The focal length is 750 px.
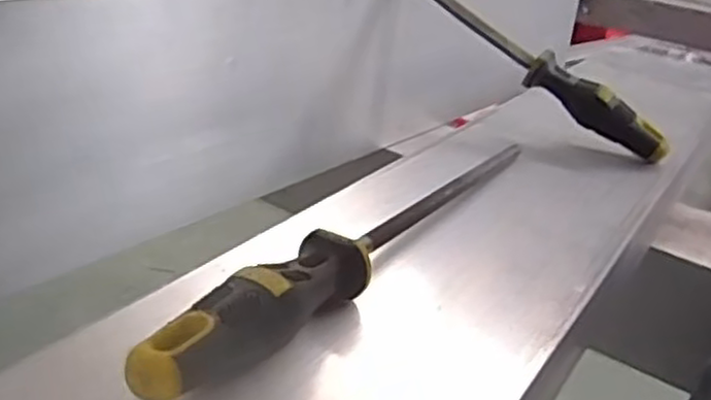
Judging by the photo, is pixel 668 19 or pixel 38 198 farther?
pixel 668 19

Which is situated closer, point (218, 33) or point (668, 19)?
point (218, 33)

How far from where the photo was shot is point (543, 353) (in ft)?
1.019

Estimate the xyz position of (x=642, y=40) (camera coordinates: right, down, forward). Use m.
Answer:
(0.743, -0.412, 1.917)

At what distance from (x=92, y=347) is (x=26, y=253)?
0.132 meters

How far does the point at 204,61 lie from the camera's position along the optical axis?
435 millimetres

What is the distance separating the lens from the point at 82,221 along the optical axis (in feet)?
1.330

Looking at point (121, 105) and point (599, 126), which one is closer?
point (121, 105)

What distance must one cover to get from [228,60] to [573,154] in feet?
0.819

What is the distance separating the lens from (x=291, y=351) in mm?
286

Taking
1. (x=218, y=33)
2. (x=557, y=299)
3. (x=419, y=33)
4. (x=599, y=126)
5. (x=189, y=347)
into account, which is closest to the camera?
(x=189, y=347)

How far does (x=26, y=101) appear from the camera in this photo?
0.357m

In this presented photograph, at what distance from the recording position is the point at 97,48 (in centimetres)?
37.6

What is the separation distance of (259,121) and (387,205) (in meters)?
0.118

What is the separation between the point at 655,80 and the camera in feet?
2.454

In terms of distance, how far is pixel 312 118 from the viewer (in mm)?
543

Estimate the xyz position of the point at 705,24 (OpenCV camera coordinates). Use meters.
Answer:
(0.842, -0.423, 1.780)

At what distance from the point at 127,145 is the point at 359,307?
0.176 meters

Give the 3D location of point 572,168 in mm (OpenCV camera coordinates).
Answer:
(146, -21, 500)

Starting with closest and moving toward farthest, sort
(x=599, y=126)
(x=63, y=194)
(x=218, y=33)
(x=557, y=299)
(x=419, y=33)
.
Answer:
(x=557, y=299), (x=63, y=194), (x=218, y=33), (x=599, y=126), (x=419, y=33)

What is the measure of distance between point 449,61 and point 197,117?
319mm

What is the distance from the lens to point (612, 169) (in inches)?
20.05

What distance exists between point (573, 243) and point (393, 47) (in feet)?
0.903
